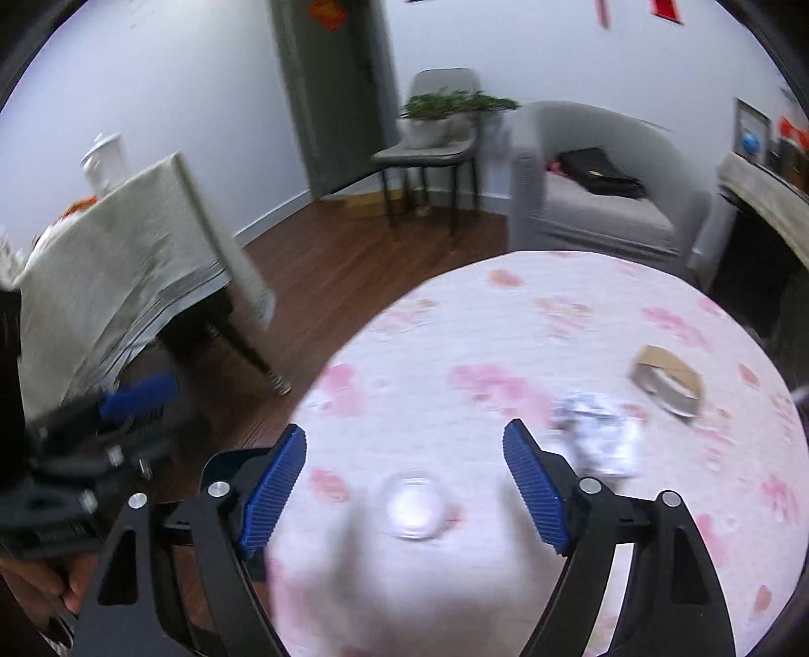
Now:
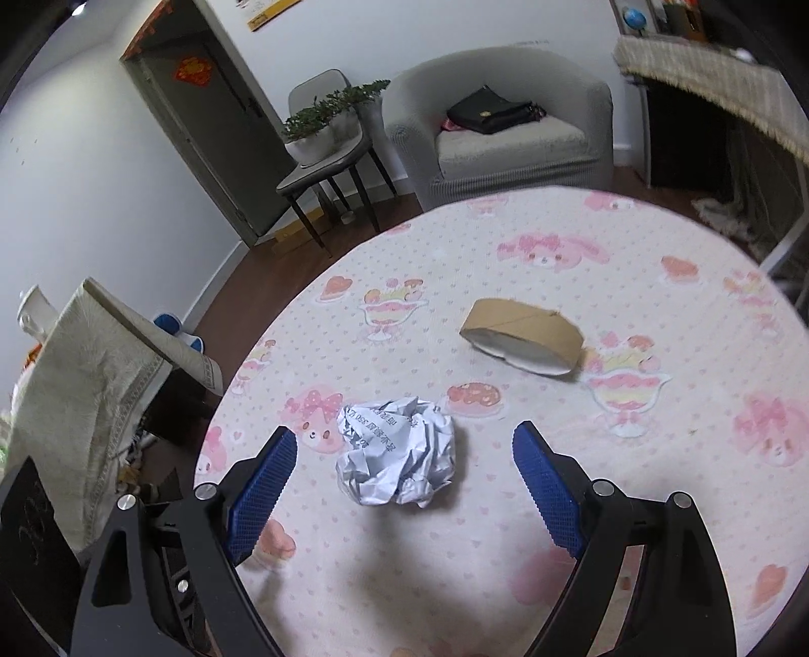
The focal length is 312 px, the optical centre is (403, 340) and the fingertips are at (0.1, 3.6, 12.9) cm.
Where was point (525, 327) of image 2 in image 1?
[681, 377]
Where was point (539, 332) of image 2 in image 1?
[688, 383]
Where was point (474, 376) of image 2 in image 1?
[633, 400]
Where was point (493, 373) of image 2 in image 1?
[643, 401]
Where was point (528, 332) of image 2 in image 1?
[683, 381]
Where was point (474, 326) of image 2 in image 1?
[649, 362]
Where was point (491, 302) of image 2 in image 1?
[659, 350]
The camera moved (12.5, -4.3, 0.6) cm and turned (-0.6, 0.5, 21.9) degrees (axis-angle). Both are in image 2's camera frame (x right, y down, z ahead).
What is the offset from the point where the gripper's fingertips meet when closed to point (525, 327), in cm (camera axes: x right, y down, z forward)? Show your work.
In image 1: (681, 377)
Lens distortion: too large to triangulate
Estimated depth ≈ 14.1 cm
Right of the camera ≈ 5.8 cm
Down from the camera ≈ -0.6 cm
Offset = (right, down, depth) − fingertips = (5.8, -0.6, 14.1) − (0.1, 3.6, 12.9) = (5.7, -4.2, 1.2) cm
If I closed now, would that point be between the fingertips? no
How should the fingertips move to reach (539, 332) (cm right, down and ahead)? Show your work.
In image 1: (688, 383)
Lens distortion: too large to triangulate
Estimated depth ≈ 13.7 cm
Right of the camera ≈ 6.4 cm
Down from the camera ≈ -0.4 cm
Offset = (right, down, depth) − fingertips = (6.4, -0.4, 13.7) − (0.1, 3.6, 12.9) = (6.3, -4.0, 0.8) cm
If I closed now, would that point be between the fingertips? no
